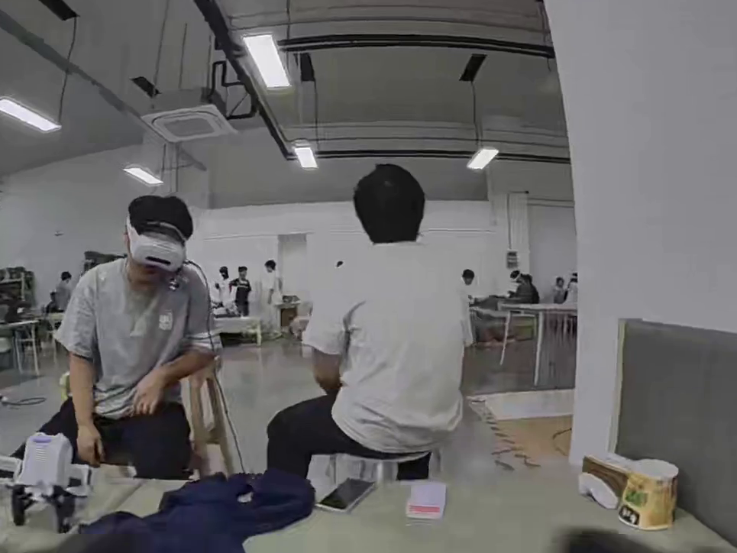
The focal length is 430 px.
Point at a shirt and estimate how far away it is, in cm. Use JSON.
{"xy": [392, 315], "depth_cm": 112.4}
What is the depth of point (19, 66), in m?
4.90
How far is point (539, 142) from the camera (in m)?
8.37
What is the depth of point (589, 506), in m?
0.79
